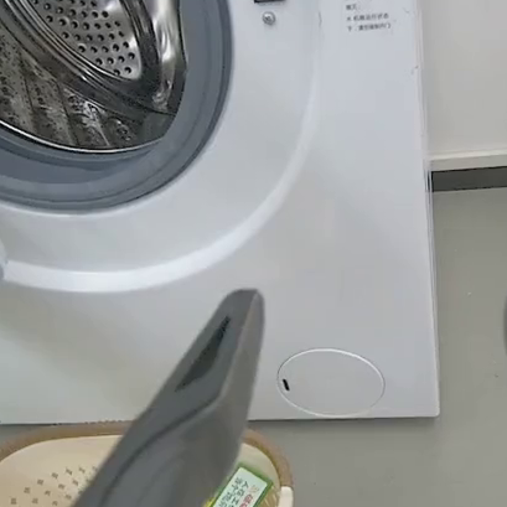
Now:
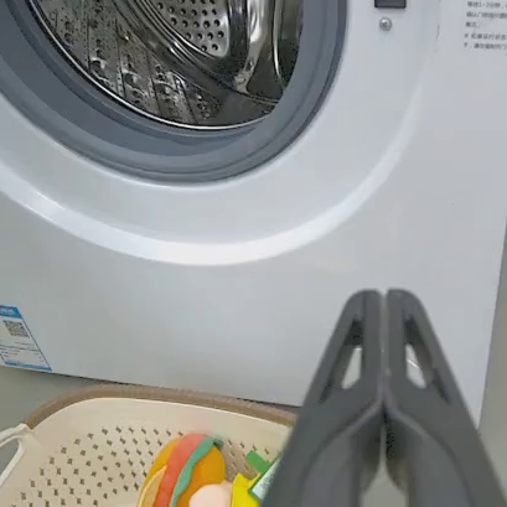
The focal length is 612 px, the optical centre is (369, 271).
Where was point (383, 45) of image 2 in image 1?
[271, 40]
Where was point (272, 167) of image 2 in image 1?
[183, 180]
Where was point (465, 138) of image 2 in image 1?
[368, 123]
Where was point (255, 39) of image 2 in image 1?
[168, 57]
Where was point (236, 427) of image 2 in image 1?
hidden
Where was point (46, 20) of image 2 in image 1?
out of view
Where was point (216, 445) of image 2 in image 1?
hidden
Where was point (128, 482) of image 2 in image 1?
out of view
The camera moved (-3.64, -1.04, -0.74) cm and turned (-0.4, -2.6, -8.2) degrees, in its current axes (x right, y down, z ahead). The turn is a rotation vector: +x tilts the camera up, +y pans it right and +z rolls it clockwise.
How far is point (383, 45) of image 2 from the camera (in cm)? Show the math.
In image 1: (271, 40)
Lens distortion: small
With the camera's turn undone = (271, 40) rotated by (0.4, 2.6, 8.2) degrees = (333, 27)
Disparity in x = 333 − 383 = -50 px
Pixels from centre = 333 − 369 = -36 px
Depth = (focal length × move right − pixels from centre × move ahead) / disparity = (612 × (-3.64) − (-36) × (-0.74)) / (-50) = (-2227.68 − 26.64) / (-50) = -2254.32 / (-50) = 45.1 cm
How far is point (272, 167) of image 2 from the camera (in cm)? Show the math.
In image 1: (183, 180)
Lens distortion: small
With the camera's turn undone = (183, 180) rotated by (0.4, 2.6, 8.2) degrees = (228, 153)
Disparity in x = 228 − 272 = -44 px
Pixels from centre = 228 − 369 = -141 px
Depth = (focal length × move right − pixels from centre × move ahead) / disparity = (612 × (-3.64) − (-141) × (-0.74)) / (-44) = (-2227.68 − 104.34) / (-44) = -2332.02 / (-44) = 53.0 cm
